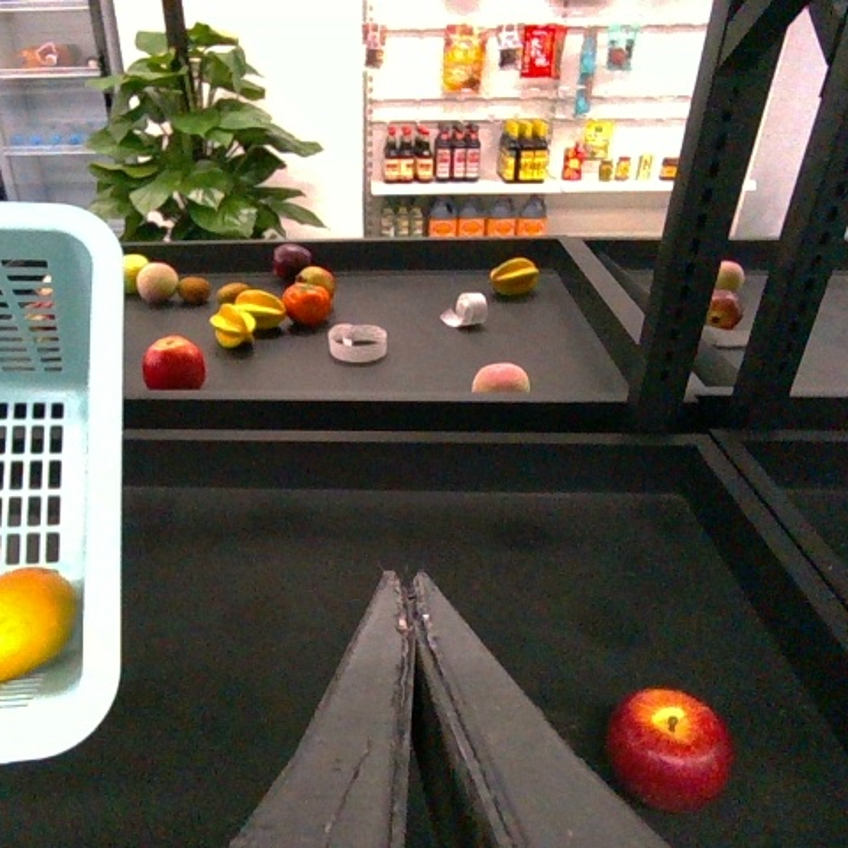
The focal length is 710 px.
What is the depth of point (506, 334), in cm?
123.4
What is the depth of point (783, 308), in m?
0.769
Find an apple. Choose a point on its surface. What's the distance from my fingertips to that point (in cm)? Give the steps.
Where the fingertips would meet: pixel (386, 590), depth ≈ 10.0 cm
Apple: pixel (666, 748), depth ≈ 48.1 cm
Forward = object depth − fingertip depth = 48.1 − 10.0 = 38.1 cm
Right of the fingertips ≈ 22.3 cm
Down from the fingertips ≈ 19.5 cm
Total distance = √(forward² + right² + down²) = √(38.1² + 22.3² + 19.5²) = 48.3 cm
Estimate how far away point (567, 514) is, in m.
0.797
